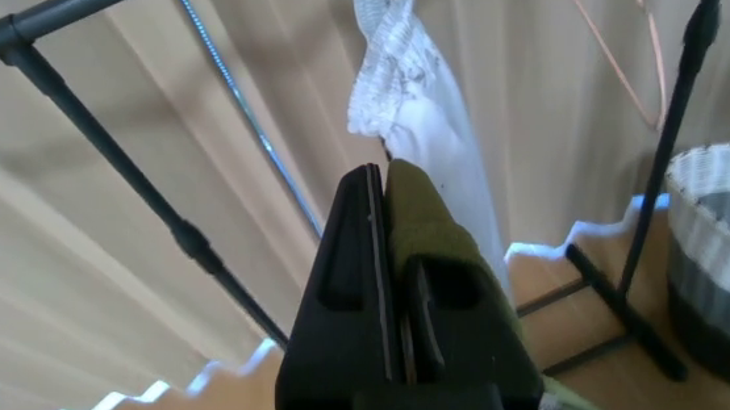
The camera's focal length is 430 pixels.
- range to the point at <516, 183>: 1.014 m.
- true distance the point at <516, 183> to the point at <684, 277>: 0.368 m.
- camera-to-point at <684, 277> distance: 0.851 m.
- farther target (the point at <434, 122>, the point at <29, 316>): The point at <29, 316>.
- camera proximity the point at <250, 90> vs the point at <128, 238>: The point at <250, 90>.
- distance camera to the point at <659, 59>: 0.846 m.
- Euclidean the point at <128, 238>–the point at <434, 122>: 0.718 m.
